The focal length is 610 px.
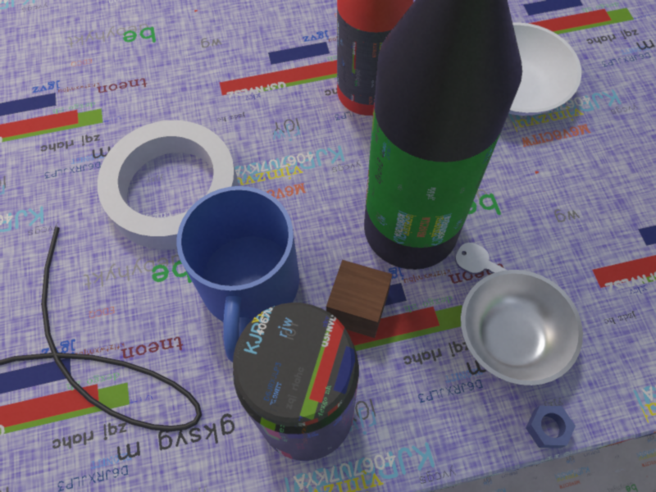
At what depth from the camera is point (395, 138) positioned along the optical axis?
1.116 ft

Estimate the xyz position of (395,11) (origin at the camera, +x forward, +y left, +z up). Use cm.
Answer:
(43.8, -4.8, 16.7)

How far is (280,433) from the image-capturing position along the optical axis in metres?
0.311

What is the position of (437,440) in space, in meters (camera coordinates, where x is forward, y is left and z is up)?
(0.421, -0.075, -0.133)

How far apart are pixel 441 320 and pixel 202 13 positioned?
37.4 cm

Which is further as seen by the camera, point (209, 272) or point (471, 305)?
point (209, 272)

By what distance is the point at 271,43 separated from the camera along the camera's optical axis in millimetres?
578

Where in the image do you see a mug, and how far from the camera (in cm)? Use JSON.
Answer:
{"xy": [239, 254], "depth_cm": 47.9}

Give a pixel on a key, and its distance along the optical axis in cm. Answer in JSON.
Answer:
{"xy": [475, 259], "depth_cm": 47.6}

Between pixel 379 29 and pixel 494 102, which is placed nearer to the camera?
pixel 494 102

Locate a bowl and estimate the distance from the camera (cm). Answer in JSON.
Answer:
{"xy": [521, 327], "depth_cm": 45.1}

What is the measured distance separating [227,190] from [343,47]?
0.155m

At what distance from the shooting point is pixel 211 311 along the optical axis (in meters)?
0.454

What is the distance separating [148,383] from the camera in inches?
17.35

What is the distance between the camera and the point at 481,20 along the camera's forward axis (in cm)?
27.5

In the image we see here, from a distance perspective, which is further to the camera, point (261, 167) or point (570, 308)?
point (261, 167)

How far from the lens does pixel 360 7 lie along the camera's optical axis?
43.6 centimetres

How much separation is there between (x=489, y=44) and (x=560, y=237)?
0.805ft

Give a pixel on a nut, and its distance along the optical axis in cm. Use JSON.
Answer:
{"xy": [561, 421], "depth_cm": 41.7}

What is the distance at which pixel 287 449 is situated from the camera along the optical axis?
369 millimetres

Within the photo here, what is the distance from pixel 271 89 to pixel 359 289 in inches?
8.82
